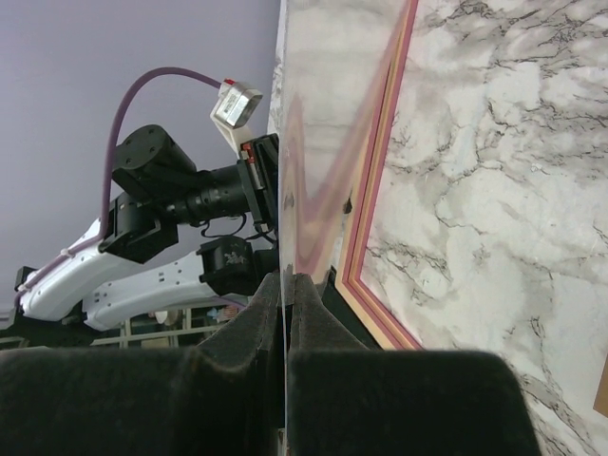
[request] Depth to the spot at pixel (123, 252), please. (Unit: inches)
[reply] About 17 inches.
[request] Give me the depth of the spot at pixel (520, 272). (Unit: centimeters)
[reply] About 25 centimeters.
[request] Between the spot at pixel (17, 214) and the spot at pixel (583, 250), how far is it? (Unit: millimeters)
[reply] About 865 millimeters.
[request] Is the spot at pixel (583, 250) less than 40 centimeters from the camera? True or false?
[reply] True.
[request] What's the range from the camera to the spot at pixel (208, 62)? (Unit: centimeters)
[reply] About 71 centimeters.
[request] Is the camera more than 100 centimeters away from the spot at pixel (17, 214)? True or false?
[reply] False.
